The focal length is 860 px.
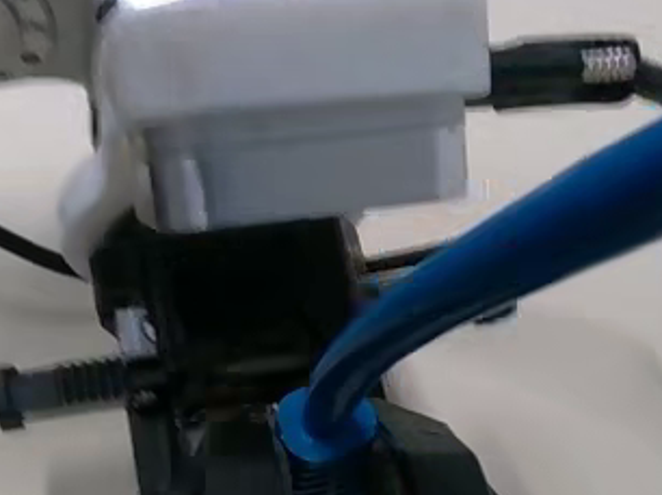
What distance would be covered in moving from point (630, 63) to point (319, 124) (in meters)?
0.07

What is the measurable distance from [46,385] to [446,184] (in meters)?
0.10

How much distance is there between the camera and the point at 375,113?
4.50 inches

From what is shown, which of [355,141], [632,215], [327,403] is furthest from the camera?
[355,141]

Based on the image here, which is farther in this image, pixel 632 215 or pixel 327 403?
pixel 327 403

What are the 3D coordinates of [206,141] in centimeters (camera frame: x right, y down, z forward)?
(-1.6, -1.3, 10.9)

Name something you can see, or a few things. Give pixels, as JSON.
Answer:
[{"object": "blue cable", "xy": [585, 189]}]

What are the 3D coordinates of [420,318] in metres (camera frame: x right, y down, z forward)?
(0.007, 0.005, 0.064)

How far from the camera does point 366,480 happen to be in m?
0.08

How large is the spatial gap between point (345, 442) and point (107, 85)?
0.175ft

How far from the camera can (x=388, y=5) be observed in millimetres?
113

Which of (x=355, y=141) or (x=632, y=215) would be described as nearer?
(x=632, y=215)

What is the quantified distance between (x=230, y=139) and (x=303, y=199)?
13 mm

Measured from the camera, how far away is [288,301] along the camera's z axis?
0.515 ft

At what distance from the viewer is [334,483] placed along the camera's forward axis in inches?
3.39

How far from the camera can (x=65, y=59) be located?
19.8 cm

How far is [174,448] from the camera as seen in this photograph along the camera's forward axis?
0.513 feet

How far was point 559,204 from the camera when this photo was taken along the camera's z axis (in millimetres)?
55
